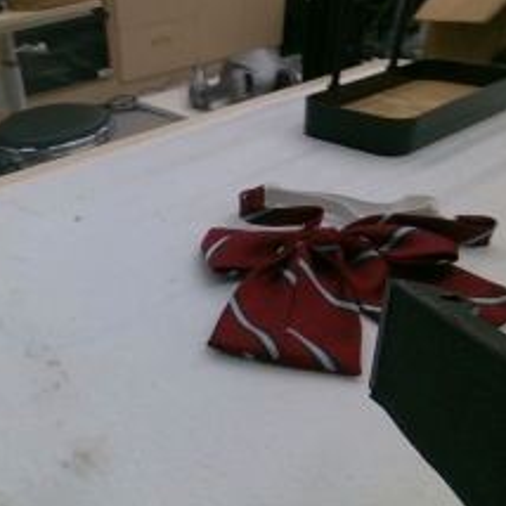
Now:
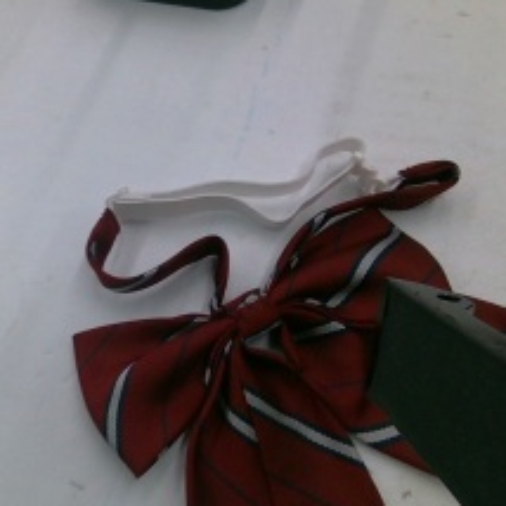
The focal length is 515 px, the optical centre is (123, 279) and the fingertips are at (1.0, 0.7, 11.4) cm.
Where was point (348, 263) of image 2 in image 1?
[394, 228]
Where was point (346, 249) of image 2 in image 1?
[398, 225]
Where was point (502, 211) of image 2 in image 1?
out of view
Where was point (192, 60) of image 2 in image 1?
[351, 166]
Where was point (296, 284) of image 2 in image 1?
[357, 229]
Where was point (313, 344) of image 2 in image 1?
[356, 263]
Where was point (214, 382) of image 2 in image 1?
[283, 254]
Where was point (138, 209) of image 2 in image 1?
[280, 194]
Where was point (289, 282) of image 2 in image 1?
[354, 228]
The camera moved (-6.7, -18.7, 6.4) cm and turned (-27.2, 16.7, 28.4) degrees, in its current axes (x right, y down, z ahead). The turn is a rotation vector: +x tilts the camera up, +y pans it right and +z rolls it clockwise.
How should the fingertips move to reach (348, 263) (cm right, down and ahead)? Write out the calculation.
Match in image 1: (394, 228)
Lens distortion: small
Corrected for the turn = (394, 228) rotated by (27.2, -16.7, -28.4) degrees = (139, -136)
Disparity in y = -136 − 263 = -399 px
Pixels from centre = -136 − 279 = -415 px
Depth = (focal length × move down − pixels from centre × move ahead) ÷ disparity = (515 × (-18.7) − (-415) × 6.4) ÷ (-399) = (-9630.5 − (-2656)) ÷ (-399) = -6974.5 ÷ (-399) = 17.5 cm
Right of the camera = (x − centre x) × depth ÷ focal length = (348 − 123) × 17.5 ÷ 515 = 7.6 cm
Down from the camera = (y − centre y) × depth ÷ focal length = (263 − 279) × 17.5 ÷ 515 = -0.5 cm
Offset = (right, down, depth) − fingertips = (7.6, -0.5, 17.5) − (1.0, 0.7, 11.4) = (6.6, -1.2, 6.1) cm
Between the fingers? no
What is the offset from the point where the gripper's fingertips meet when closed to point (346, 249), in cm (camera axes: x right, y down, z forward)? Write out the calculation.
Match in image 1: (398, 225)
Lens distortion: small
Corrected for the turn = (398, 225) rotated by (27.2, -16.7, -28.4) degrees = (142, -142)
Disparity in y = -142 − 249 = -391 px
Pixels from centre = -142 − 279 = -421 px
Depth = (focal length × move down − pixels from centre × move ahead) ÷ disparity = (515 × (-18.7) − (-421) × 6.4) ÷ (-391) = (-9630.5 − (-2694.4)) ÷ (-391) = -6936.1 ÷ (-391) = 17.7 cm
Right of the camera = (x − centre x) × depth ÷ focal length = (346 − 123) × 17.7 ÷ 515 = 7.7 cm
Down from the camera = (y − centre y) × depth ÷ focal length = (249 − 279) × 17.7 ÷ 515 = -1.0 cm
Offset = (right, down, depth) − fingertips = (7.7, -1.0, 17.7) − (1.0, 0.7, 11.4) = (6.7, -1.7, 6.3) cm
Between the fingers? no
